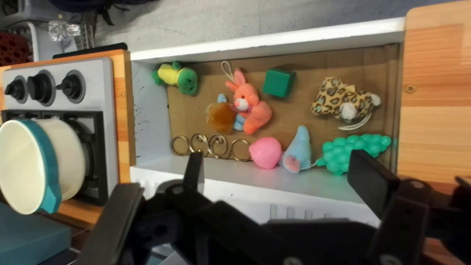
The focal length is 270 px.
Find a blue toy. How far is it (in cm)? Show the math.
Location: (298, 147)
Edge pixels: (290, 172), (309, 136)
Size in pixels = √((309 − 290)² + (172 − 136)²) = 41 px
Physical size ≈ 5.4 cm
Distance from the camera = focal length × physical size ÷ size in pixels = 270 × 5.4 ÷ 41 = 35.6 cm
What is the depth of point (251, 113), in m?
0.369
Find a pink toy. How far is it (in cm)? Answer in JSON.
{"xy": [265, 152], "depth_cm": 36.1}
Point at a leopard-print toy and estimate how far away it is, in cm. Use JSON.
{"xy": [342, 99], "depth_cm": 31.1}
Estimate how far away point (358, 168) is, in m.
0.144
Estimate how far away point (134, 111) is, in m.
0.403
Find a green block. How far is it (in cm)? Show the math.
Location: (278, 82)
Edge pixels: (265, 79), (292, 86)
Size in pixels = √((292 − 265)² + (86 − 79)²) = 28 px
Physical size ≈ 3.5 cm
Distance from the camera = focal length × physical size ÷ size in pixels = 270 × 3.5 ÷ 28 = 33.8 cm
